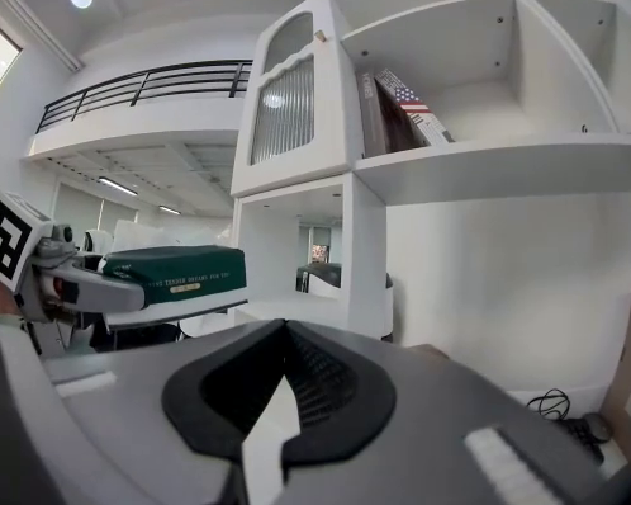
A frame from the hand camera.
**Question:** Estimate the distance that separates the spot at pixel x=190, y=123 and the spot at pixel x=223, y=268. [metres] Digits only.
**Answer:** 2.259

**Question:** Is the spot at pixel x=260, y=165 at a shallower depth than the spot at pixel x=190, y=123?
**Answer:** Yes

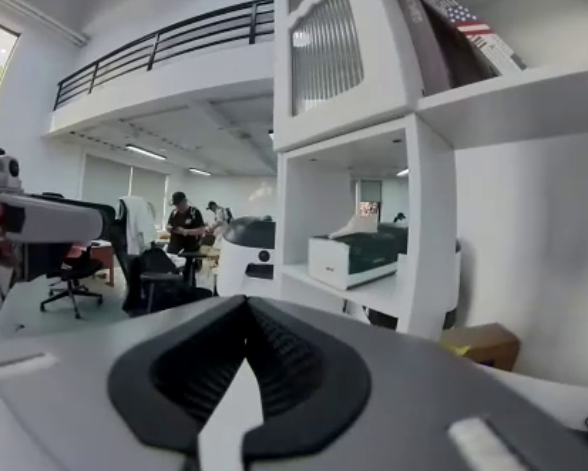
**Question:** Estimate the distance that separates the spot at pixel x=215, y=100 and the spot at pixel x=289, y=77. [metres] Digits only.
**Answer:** 2.628

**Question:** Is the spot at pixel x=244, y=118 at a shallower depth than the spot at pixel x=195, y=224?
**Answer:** No

